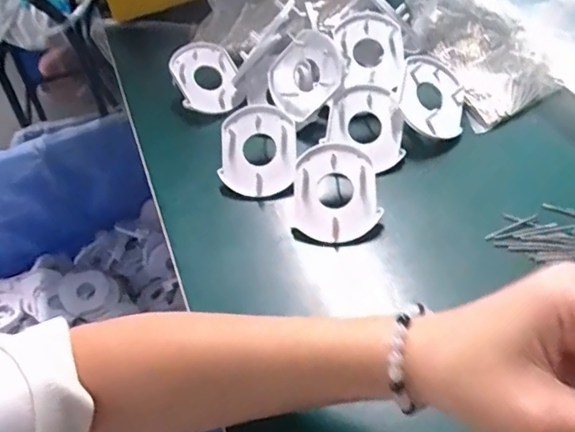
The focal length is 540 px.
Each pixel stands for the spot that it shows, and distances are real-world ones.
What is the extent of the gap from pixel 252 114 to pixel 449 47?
0.654ft

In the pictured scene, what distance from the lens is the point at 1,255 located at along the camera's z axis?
0.815 m

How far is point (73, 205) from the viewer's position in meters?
0.791

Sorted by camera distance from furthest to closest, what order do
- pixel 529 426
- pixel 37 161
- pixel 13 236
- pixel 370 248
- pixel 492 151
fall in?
pixel 13 236, pixel 37 161, pixel 492 151, pixel 370 248, pixel 529 426

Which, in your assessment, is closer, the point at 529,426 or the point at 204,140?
the point at 529,426

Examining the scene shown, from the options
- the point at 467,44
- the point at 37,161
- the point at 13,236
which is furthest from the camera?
the point at 13,236

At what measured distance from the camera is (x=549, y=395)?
0.178 m

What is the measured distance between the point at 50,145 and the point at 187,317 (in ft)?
1.708

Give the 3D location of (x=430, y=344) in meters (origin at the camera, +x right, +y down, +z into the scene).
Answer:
(0.055, 0.050, 0.209)

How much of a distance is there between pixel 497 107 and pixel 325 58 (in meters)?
0.147

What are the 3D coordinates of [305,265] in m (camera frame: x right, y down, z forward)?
(0.013, 0.035, 0.384)

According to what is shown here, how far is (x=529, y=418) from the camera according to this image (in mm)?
177

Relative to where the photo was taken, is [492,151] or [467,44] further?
[467,44]

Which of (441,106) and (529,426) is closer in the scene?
(529,426)

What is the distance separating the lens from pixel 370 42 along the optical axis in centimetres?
46.5

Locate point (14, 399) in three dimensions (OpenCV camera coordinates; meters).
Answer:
(-0.122, 0.082, 0.241)

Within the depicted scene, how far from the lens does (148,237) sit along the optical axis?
2.690 feet

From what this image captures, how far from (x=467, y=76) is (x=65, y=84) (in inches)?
62.02

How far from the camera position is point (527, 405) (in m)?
0.179

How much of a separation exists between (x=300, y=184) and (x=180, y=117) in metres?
0.164

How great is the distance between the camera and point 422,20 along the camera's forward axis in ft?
1.663

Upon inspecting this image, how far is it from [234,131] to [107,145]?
380 mm

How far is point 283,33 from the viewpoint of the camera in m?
0.477
